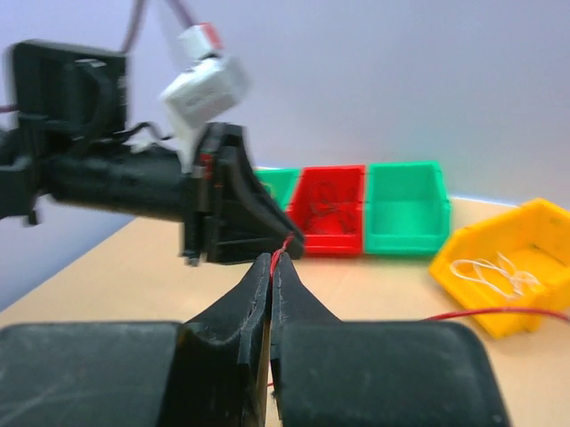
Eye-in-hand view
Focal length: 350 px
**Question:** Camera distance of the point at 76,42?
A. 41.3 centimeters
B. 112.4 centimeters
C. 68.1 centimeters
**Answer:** C.

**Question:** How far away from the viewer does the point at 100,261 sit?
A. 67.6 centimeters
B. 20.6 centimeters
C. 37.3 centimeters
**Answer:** A.

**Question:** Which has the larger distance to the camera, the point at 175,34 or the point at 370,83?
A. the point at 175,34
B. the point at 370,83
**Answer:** A.

